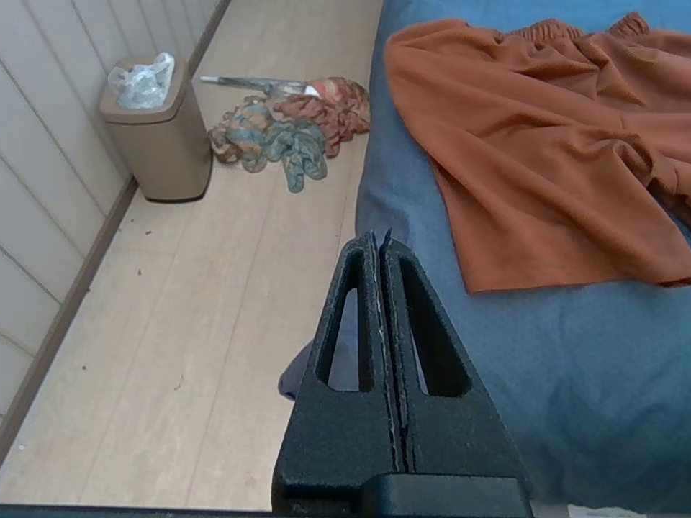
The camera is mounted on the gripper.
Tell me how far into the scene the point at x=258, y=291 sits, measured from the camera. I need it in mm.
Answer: 1182
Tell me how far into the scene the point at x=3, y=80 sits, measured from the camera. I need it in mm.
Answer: 878
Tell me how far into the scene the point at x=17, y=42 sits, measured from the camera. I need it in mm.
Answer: 903
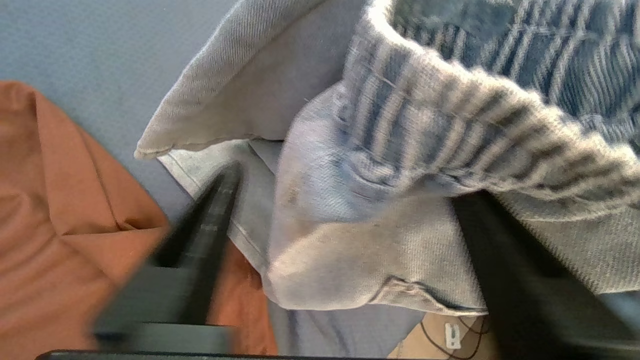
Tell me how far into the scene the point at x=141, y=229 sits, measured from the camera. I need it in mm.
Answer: 328
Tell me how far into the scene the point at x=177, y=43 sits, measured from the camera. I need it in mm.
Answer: 467
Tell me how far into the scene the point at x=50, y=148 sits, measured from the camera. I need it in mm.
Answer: 310
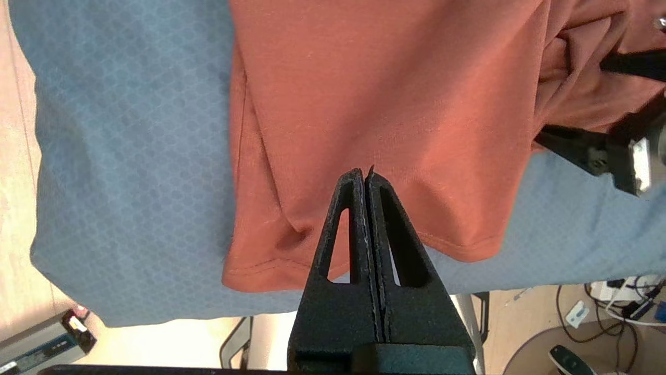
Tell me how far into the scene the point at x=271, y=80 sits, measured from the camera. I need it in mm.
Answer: 203
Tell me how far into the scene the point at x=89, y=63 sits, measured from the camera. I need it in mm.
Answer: 199
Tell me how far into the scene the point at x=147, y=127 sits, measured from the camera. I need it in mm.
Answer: 208
